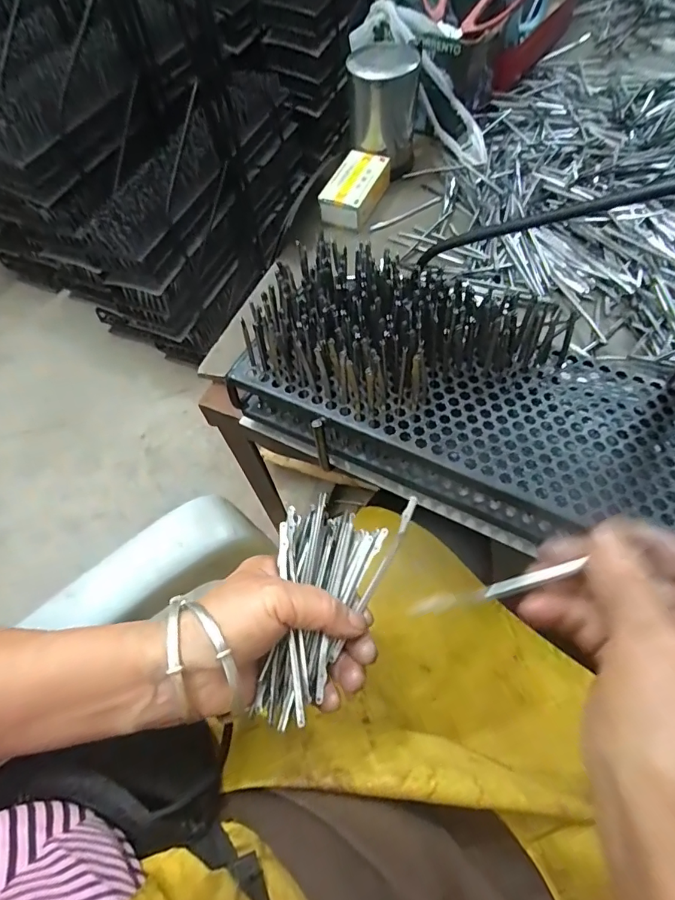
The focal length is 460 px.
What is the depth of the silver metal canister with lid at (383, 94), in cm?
55.4
